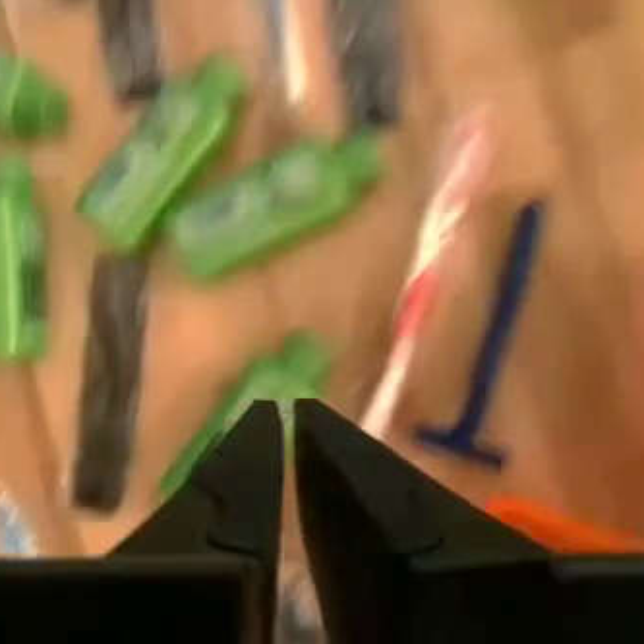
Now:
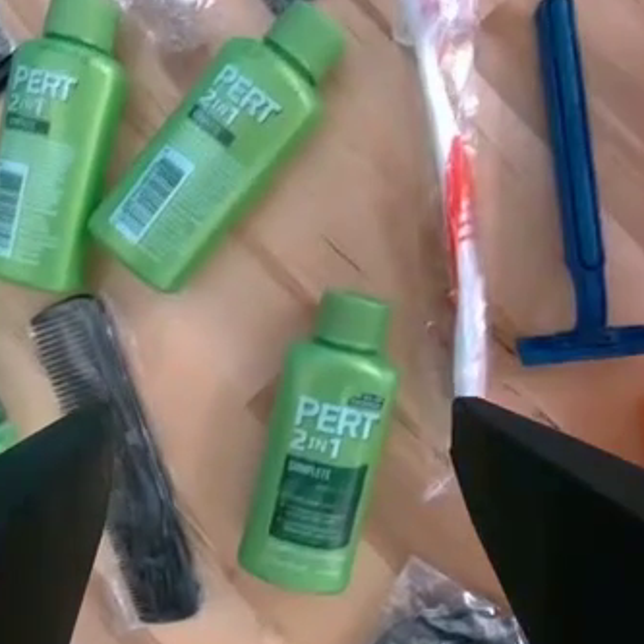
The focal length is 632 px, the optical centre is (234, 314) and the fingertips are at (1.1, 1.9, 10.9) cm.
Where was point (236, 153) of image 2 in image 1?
[279, 211]
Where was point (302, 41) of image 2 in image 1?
[352, 164]
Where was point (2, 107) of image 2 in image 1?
[142, 113]
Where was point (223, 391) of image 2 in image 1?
[202, 366]
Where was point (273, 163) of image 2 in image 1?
[298, 230]
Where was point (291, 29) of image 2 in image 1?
[351, 151]
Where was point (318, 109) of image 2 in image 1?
[345, 207]
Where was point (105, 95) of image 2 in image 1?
[209, 139]
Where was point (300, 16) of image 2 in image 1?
[362, 142]
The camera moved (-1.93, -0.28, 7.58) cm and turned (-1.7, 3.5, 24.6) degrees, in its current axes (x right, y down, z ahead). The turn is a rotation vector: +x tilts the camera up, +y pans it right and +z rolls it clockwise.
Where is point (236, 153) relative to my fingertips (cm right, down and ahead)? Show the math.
Same point in image 1: (279, 211)
Lens distortion: small
Corrected for the turn = (279, 211) rotated by (1.7, -3.5, -24.6) degrees = (190, 191)
Parallax in x = 190 − 236 = -46 px
Pixels from centre = 190 − 234 = -44 px
Depth = (focal length × move right − pixels from centre × move ahead) ÷ parallax = (632 × (-1.93) − (-44) × 7.58) ÷ (-46) = (-1219.76 − (-333.52)) ÷ (-46) = -886.24 ÷ (-46) = 19.3 cm
Right of the camera = (x − centre x) × depth ÷ focal length = (236 − 234) × 19.3 ÷ 632 = 0.1 cm
Down from the camera = (y − centre y) × depth ÷ focal length = (153 − 314) × 19.3 ÷ 632 = -4.9 cm
Offset = (right, down, depth) − fingertips = (0.1, -4.9, 19.3) − (1.1, 1.9, 10.9) = (-1.0, -6.8, 8.4) cm
Would closing now pinch that exact spot? no
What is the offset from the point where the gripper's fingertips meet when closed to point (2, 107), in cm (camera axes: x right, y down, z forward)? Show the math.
Same point in image 1: (142, 113)
Lens distortion: small
Corrected for the turn = (142, 113) rotated by (1.7, -3.5, -24.6) degrees = (21, 156)
Parallax in y = 156 − 107 = 49 px
Pixels from centre = 156 − 314 = -158 px
Depth = (focal length × move down − pixels from centre × move ahead) ÷ parallax = (632 × (-0.28) − (-158) × 7.58) ÷ 49 = (-176.96 − (-1197.64)) ÷ 49 = 1020.68 ÷ 49 = 20.8 cm
Right of the camera = (x − centre x) × depth ÷ focal length = (2 − 234) × 20.8 ÷ 632 = -7.6 cm
Down from the camera = (y − centre y) × depth ÷ focal length = (107 − 314) × 20.8 ÷ 632 = -6.8 cm
Offset = (right, down, depth) − fingertips = (-7.6, -6.8, 20.8) − (1.1, 1.9, 10.9) = (-8.7, -8.7, 9.9) cm
Would closing now pinch that exact spot? no
